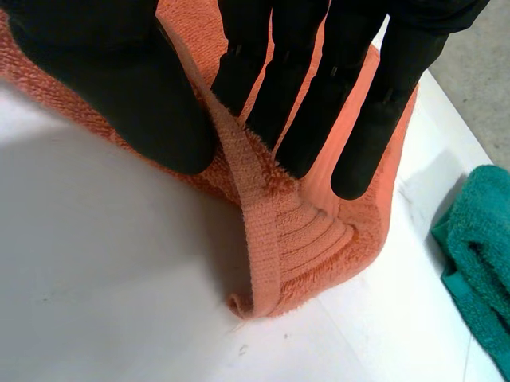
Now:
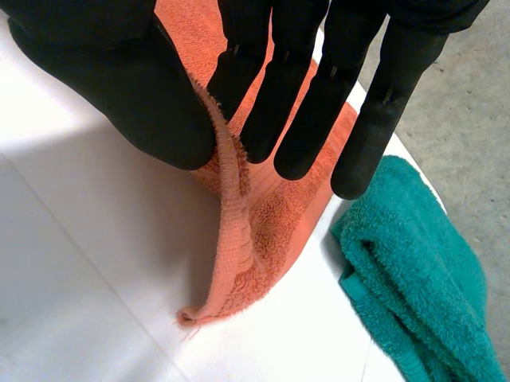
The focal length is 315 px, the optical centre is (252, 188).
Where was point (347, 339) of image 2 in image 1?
[451, 330]
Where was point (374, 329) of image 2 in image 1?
[476, 326]
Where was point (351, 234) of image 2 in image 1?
[460, 235]
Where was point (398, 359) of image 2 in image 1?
[499, 357]
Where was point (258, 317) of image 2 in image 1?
[384, 296]
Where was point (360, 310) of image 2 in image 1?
[462, 306]
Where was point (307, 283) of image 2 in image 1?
[416, 275]
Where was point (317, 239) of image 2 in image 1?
[419, 238]
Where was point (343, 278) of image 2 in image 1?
[446, 275]
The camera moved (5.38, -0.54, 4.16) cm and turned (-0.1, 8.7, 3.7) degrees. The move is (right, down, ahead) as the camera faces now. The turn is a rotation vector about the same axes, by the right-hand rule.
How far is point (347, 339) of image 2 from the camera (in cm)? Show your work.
In image 1: (451, 330)
Lens distortion: small
With the camera's turn undone = (451, 330) rotated by (0.1, -8.7, -3.7) degrees = (397, 307)
Disparity in x = 397 − 347 = 50 px
Pixels from centre = 397 − 252 = 145 px
Depth = (focal length × move right − pixels from centre × move ahead) ÷ disparity = (315 × 5.38 − 145 × 4.16) ÷ 50 = (1694.7 − 603.2) ÷ 50 = 1091.5 ÷ 50 = 21.8 cm
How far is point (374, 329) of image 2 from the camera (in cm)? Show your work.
In image 1: (476, 326)
Lens distortion: small
With the camera's turn undone = (476, 326) rotated by (0.1, -8.7, -3.7) degrees = (418, 301)
Disparity in x = 418 − 374 = 44 px
Pixels from centre = 418 − 252 = 166 px
Depth = (focal length × move right − pixels from centre × move ahead) ÷ disparity = (315 × 5.38 − 166 × 4.16) ÷ 44 = (1694.7 − 690.56) ÷ 44 = 1004.14 ÷ 44 = 22.8 cm
